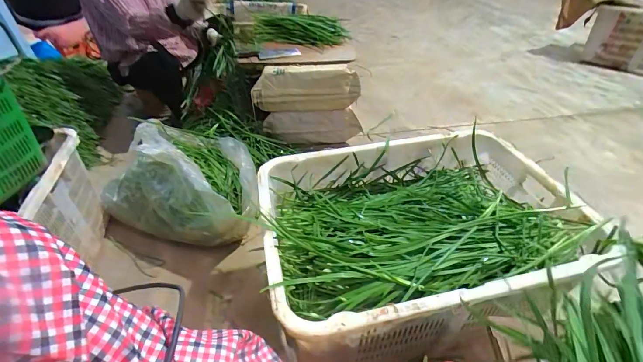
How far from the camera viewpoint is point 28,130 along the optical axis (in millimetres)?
827

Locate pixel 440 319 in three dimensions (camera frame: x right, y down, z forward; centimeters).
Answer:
(23.3, 27.0, 62.4)

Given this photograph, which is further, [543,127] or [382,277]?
[543,127]

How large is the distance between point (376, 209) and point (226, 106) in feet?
3.781

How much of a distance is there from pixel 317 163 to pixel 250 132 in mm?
755

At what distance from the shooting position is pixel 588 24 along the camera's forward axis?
2.118m

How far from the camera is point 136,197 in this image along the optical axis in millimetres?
1095

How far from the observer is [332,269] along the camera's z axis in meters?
0.617

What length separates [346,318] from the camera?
19.99 inches

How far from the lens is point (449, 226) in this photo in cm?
73.7

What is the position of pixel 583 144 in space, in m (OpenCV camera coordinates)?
(1.191, -0.166, 1.455)

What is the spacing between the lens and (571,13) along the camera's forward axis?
2004 millimetres

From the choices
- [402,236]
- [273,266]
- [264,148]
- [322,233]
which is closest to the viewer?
[273,266]

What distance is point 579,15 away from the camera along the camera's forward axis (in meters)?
2.022

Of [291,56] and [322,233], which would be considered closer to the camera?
[322,233]

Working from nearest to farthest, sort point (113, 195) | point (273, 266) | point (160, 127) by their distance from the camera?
1. point (273, 266)
2. point (113, 195)
3. point (160, 127)

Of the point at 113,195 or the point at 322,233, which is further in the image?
the point at 113,195

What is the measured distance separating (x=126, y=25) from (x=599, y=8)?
107.10 inches

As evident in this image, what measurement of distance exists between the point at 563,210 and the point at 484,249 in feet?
0.655

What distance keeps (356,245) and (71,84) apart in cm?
200.8

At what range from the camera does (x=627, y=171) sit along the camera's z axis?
1331mm

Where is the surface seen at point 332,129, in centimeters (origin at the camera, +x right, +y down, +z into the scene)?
(5.3, -24.5, 151.3)

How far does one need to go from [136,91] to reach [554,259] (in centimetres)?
224.2
